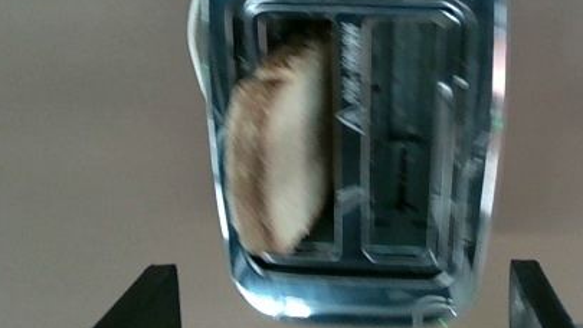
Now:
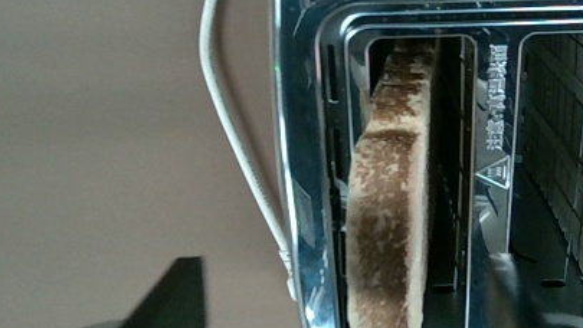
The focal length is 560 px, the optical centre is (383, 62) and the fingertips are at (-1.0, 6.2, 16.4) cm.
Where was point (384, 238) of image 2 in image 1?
[250, 143]
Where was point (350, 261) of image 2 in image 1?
[229, 158]
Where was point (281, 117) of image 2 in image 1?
[205, 66]
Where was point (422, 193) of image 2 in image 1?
[301, 129]
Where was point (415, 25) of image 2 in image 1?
[294, 9]
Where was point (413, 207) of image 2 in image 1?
[276, 128]
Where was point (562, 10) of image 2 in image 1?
[394, 4]
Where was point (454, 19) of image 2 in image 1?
[320, 6]
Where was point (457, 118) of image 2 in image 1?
[331, 79]
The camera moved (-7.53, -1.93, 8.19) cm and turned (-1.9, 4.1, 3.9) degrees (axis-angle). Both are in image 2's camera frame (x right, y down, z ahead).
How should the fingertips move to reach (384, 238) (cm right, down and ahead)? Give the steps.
In image 1: (250, 143)
Lens distortion: small
Corrected for the turn = (250, 143) rotated by (1.9, -4.1, -3.9) degrees = (213, 136)
Shift in x = 213 − 384 = -171 px
Pixels from centre = 213 − 383 = -170 px
Depth = (focal length × move right − pixels from centre × move ahead) ÷ shift = (560 × (-7.53) − (-170) × 8.19) ÷ (-171) = (-4216.8 − (-1392.3)) ÷ (-171) = -2824.5 ÷ (-171) = 16.5 cm
Right of the camera = (x − centre x) × depth ÷ focal length = (384 − 383) × 16.5 ÷ 560 = 0.0 cm
Down from the camera = (y − centre y) × depth ÷ focal length = (238 − 62) × 16.5 ÷ 560 = 5.2 cm
From the fingertips = (right, down, depth) − fingertips = (0.0, 5.2, 16.5) − (-1.0, 6.2, 16.4) = (1.0, -1.0, 0.1) cm
Between the fingers? yes
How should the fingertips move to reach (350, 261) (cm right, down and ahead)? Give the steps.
In image 1: (229, 158)
Lens distortion: small
Corrected for the turn = (229, 158) rotated by (1.9, -4.1, -3.9) degrees = (192, 153)
Shift in x = 192 − 350 = -158 px
Pixels from centre = 192 − 383 = -191 px
Depth = (focal length × move right − pixels from centre × move ahead) ÷ shift = (560 × (-7.53) − (-191) × 8.19) ÷ (-158) = (-4216.8 − (-1564.29)) ÷ (-158) = -2652.51 ÷ (-158) = 16.8 cm
Right of the camera = (x − centre x) × depth ÷ focal length = (350 − 383) × 16.8 ÷ 560 = -1.0 cm
Down from the camera = (y − centre y) × depth ÷ focal length = (261 − 62) × 16.8 ÷ 560 = 6.0 cm
From the fingertips = (right, down, depth) − fingertips = (-1.0, 6.0, 16.8) − (-1.0, 6.2, 16.4) = (0.0, -0.2, 0.4) cm
Between the fingers? yes
